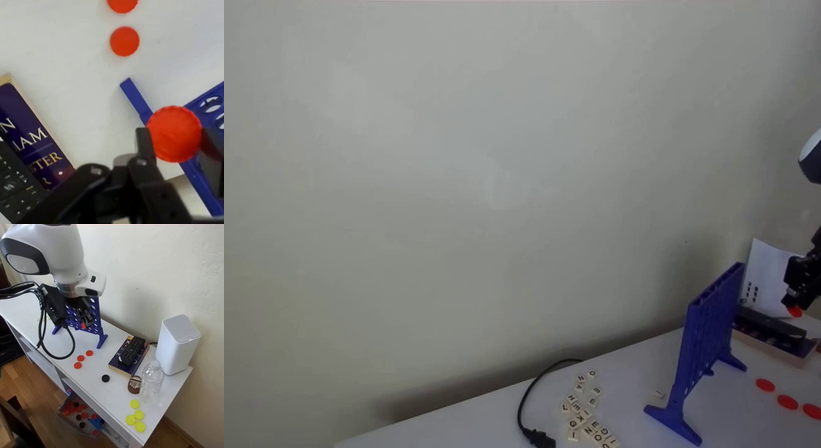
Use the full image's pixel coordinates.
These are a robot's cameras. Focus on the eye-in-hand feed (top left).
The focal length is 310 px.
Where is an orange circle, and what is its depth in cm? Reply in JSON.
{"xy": [174, 133], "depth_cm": 16.6}
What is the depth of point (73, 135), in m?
0.369
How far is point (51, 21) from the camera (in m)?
0.300
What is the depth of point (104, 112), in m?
0.365
